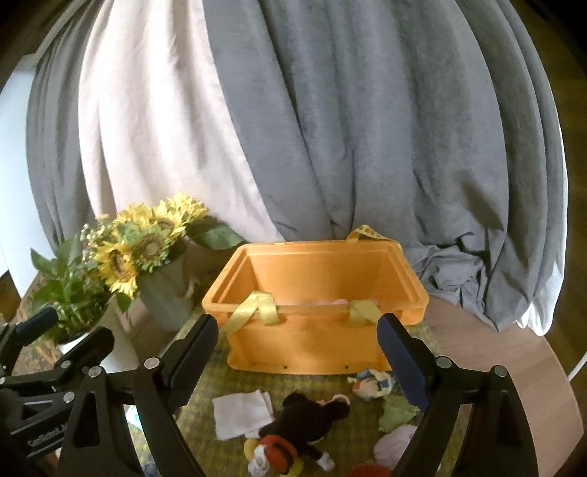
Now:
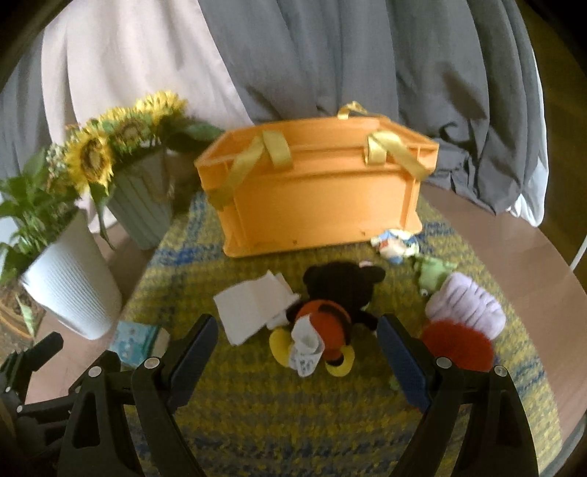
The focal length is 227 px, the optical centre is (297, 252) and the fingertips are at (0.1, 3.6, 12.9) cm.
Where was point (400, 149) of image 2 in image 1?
[379, 318]
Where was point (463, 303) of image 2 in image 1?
[397, 454]
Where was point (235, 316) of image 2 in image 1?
[225, 419]
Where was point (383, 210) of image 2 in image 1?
[367, 352]
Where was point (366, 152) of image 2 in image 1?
[348, 316]
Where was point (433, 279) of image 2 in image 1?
[389, 423]
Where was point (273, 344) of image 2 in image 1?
[246, 448]
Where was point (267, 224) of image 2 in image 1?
[262, 352]
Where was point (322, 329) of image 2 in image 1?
[271, 457]
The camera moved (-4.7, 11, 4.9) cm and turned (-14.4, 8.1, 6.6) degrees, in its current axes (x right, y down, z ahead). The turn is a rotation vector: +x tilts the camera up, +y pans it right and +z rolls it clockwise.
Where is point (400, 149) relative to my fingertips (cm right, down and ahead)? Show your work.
In image 1: (379, 318)
Lens distortion: too large to triangulate
Depth by eye ≈ 20.0 cm
Right of the camera ≈ 10.8 cm
Down from the camera ≈ -10.7 cm
Offset = (right, down, depth) − fingertips = (10.8, -10.7, 20.0) − (0.1, 3.6, 12.9) = (10.7, -14.3, 7.1) cm
If I closed now, would that point be between the fingertips? no
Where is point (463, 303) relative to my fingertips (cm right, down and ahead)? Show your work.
In image 1: (397, 454)
Lens distortion: too large to triangulate
Depth by eye ≈ 16.1 cm
Right of the camera ≈ 15.0 cm
Down from the camera ≈ 4.6 cm
Offset = (right, down, depth) − fingertips = (15.0, 4.6, 16.1) − (0.1, 3.6, 12.9) = (14.9, 1.0, 3.2) cm
If I closed now, would that point be between the fingertips? no
